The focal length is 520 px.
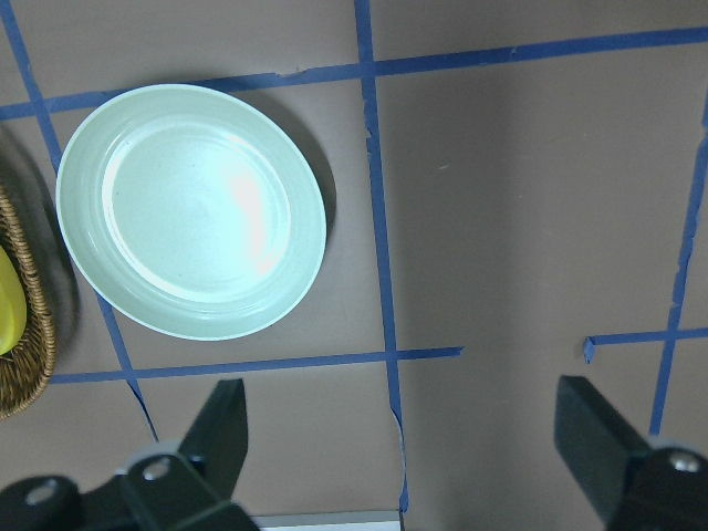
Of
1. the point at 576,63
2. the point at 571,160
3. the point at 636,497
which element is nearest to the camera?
the point at 636,497

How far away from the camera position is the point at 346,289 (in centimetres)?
42.4

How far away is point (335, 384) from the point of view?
0.464 metres

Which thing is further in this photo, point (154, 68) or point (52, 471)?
point (52, 471)

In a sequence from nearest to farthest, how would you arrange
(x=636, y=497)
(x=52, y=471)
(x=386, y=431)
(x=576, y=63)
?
(x=636, y=497), (x=576, y=63), (x=386, y=431), (x=52, y=471)

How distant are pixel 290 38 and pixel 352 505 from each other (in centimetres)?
43.8

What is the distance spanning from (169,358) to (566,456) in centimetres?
39.3

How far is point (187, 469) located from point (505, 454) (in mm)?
450

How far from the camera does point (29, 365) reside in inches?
17.22

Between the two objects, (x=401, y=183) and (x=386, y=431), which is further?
(x=386, y=431)

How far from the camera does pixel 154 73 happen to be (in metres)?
0.359

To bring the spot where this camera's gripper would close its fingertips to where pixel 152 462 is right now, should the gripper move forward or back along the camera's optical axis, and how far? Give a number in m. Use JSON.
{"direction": "back", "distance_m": 0.060}

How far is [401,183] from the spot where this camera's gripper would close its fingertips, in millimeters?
248

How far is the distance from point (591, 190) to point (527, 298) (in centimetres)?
9.8

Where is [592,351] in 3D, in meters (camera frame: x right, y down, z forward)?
(0.195, 0.074, 0.440)

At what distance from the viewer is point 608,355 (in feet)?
1.458

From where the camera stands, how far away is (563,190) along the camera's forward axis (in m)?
0.386

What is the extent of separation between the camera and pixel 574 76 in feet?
1.158

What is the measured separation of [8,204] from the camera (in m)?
0.365

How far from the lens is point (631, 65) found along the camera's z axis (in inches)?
13.75

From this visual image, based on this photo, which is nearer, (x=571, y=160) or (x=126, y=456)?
(x=571, y=160)

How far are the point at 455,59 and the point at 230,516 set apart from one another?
33.5 centimetres

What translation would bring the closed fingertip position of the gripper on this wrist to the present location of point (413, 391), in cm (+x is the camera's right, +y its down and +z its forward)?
(3.4, 7.6, 30.6)

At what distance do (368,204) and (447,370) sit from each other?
0.548ft

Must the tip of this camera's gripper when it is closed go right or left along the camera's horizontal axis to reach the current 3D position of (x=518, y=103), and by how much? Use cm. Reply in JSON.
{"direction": "right", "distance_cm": 9.7}

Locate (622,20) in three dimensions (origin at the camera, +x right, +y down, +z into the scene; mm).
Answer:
(170, -160, 338)

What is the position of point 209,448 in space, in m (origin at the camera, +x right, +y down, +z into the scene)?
(-0.033, 0.040, 0.111)
